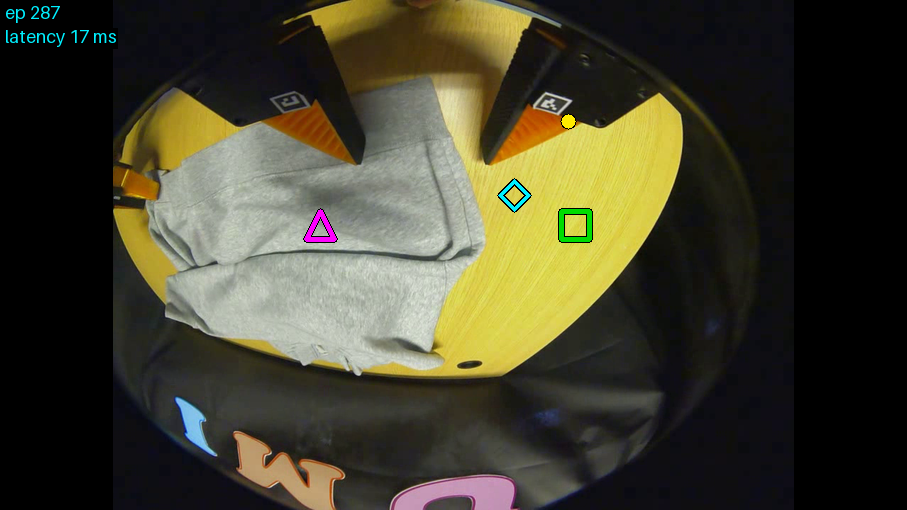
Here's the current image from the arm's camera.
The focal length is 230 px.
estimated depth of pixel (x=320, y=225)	15.8 cm
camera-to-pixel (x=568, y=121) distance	8.2 cm
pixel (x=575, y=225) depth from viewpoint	20.3 cm
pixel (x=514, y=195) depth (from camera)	17.4 cm
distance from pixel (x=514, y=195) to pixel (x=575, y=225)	8.2 cm
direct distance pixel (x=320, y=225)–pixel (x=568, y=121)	18.7 cm
